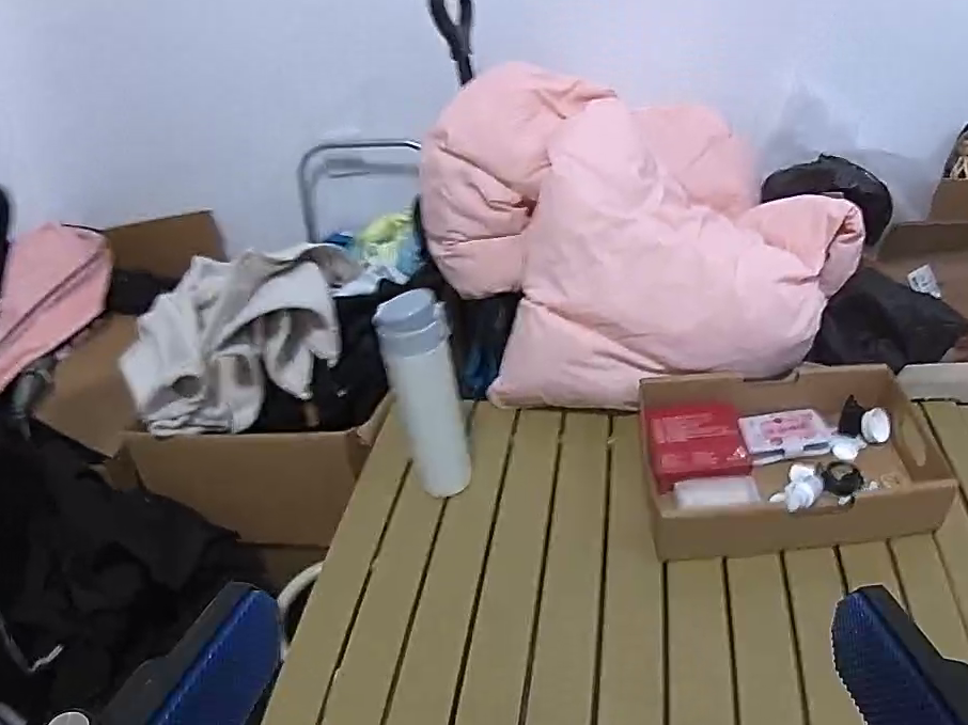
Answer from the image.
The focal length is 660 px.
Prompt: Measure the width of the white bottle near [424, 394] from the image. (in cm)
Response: 6.5

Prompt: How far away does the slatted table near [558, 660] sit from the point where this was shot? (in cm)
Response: 53.6

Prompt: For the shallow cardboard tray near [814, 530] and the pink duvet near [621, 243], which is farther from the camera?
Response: pink duvet

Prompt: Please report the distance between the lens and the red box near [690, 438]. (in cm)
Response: 69.6

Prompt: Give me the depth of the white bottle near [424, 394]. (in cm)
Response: 63.2

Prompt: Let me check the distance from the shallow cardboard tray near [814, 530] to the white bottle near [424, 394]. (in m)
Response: 0.399

